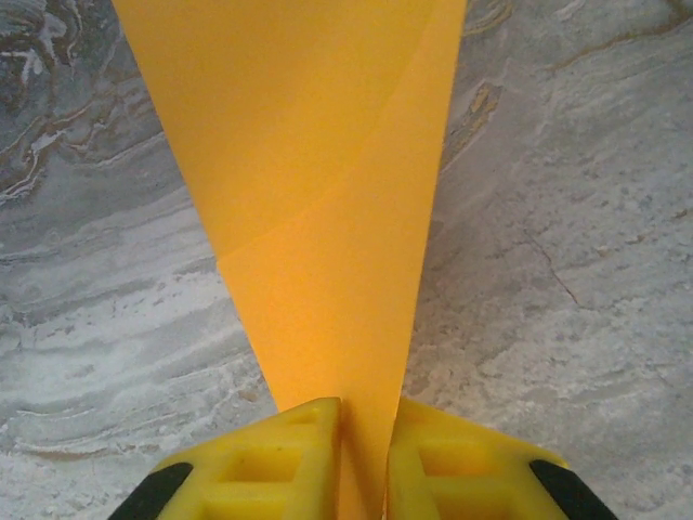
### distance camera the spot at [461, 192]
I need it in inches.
4.0 inches

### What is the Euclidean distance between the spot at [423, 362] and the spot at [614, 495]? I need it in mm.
51 millimetres

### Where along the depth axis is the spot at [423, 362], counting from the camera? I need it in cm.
10.1 centimetres

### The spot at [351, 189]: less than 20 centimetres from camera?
yes

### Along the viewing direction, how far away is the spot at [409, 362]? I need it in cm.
10.2 centimetres

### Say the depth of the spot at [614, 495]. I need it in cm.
9.4 centimetres

